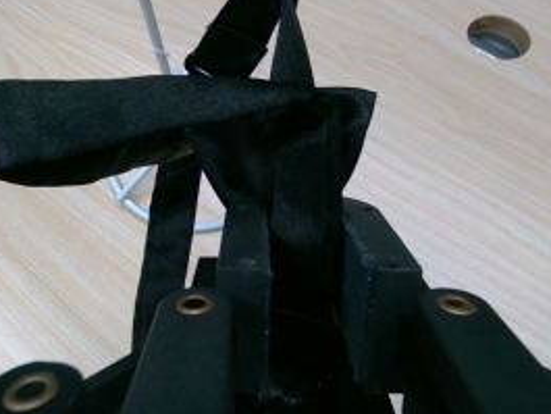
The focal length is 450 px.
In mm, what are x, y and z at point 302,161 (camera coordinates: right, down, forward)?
(5, -9, 92)

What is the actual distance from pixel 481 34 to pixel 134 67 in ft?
0.950

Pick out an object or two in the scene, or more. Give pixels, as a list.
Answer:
- bow tie (235, 134)

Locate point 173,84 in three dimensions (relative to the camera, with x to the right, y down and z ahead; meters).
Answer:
(-0.021, -0.025, 0.090)

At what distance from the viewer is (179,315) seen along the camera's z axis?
6.8cm

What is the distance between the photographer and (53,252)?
0.948 feet

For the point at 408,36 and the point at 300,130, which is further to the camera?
the point at 408,36

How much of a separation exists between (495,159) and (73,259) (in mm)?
293

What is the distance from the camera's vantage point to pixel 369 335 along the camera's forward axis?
77 millimetres

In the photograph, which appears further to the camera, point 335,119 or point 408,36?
point 408,36

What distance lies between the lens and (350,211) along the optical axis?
0.098 m

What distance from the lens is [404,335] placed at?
0.251ft

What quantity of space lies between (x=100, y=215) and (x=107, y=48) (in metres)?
0.153

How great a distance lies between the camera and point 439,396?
0.208 feet

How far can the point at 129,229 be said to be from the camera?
296 millimetres

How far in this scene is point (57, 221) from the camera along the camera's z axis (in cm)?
29.9

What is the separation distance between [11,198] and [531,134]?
0.370 meters

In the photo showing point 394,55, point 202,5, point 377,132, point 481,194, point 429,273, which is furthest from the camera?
point 202,5
